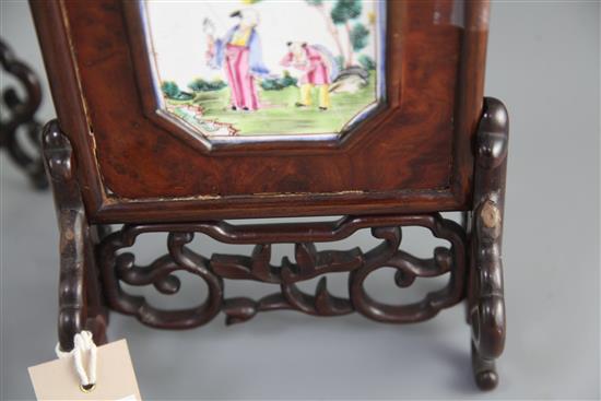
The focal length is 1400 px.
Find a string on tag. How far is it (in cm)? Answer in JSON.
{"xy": [78, 360], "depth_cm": 50.7}
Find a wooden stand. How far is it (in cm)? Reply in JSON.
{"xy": [460, 259], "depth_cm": 57.2}
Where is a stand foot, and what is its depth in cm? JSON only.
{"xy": [487, 247], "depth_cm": 54.7}
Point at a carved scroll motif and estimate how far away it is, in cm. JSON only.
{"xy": [283, 273], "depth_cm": 57.8}
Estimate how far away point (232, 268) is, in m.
0.577
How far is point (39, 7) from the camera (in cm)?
50.4
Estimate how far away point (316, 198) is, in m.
0.549
